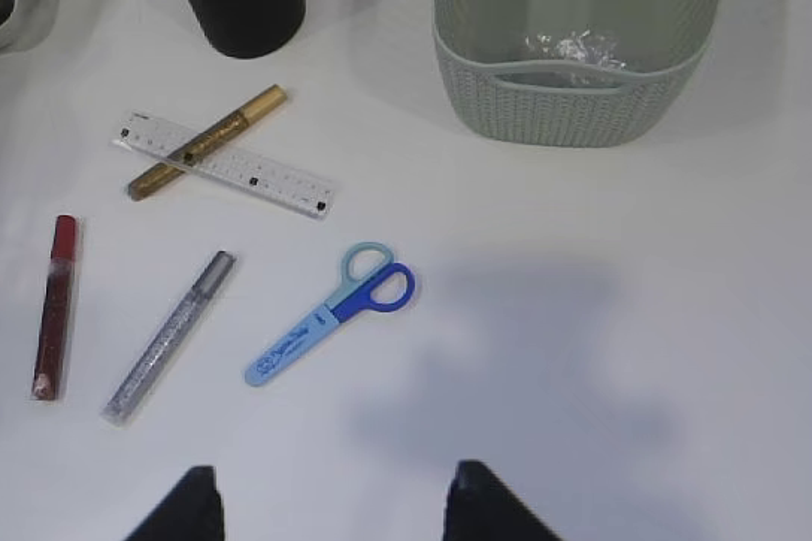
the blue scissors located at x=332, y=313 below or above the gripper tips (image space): Above
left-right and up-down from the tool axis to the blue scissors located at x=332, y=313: Right 0.3 inches, down 4.2 inches
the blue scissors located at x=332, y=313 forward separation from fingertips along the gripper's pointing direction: 12.7 inches
